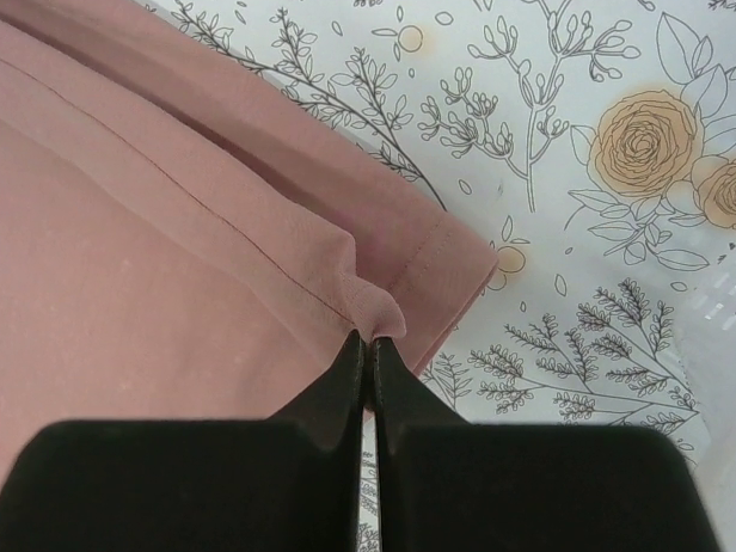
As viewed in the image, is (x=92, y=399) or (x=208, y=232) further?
(x=92, y=399)

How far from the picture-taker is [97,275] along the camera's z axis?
0.708ft

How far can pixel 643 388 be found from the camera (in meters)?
0.203

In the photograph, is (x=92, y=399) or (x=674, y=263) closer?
(x=674, y=263)

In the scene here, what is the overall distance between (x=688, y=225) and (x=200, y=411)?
0.231m

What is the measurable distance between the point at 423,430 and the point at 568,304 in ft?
0.593

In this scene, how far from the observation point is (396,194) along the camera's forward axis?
18.7 cm

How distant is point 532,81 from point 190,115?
13.3 centimetres

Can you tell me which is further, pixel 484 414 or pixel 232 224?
pixel 484 414

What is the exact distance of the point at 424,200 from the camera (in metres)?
0.188

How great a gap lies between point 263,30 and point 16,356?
0.651 feet

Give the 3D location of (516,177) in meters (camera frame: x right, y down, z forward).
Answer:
(0.059, -0.039, 0.184)

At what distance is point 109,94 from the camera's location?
18.3 cm

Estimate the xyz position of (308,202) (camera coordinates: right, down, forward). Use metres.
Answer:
(-0.024, -0.030, 0.191)

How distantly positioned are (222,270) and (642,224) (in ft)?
0.572

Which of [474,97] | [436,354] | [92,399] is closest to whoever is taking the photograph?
[474,97]

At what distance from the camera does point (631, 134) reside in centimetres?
17.5

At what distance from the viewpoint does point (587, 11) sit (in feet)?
0.541

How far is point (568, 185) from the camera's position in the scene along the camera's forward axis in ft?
0.599

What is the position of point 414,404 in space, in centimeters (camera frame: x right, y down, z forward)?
(0.9, 2.4, 8.7)

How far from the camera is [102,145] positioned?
7.35 inches

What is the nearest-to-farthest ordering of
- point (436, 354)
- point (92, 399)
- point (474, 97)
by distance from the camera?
1. point (474, 97)
2. point (436, 354)
3. point (92, 399)

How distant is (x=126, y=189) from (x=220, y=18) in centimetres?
7.8
